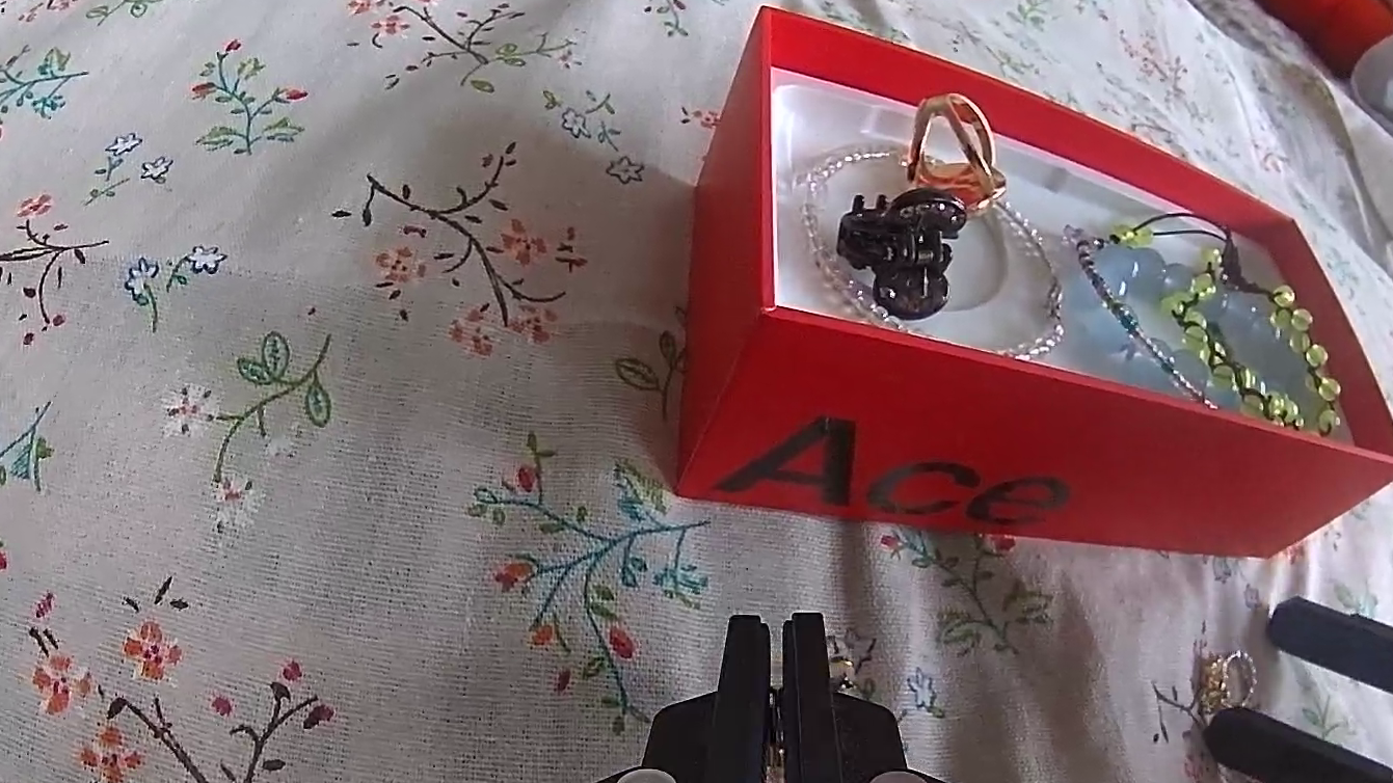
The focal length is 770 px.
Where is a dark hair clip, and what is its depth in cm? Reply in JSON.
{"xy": [898, 237], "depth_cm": 13.7}
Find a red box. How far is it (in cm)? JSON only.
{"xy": [805, 410], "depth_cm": 12.2}
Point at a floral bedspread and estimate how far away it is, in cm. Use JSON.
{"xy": [349, 50], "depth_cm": 16.7}
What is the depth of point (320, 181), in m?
0.143
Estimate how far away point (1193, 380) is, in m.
0.149
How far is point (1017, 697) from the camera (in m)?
0.148
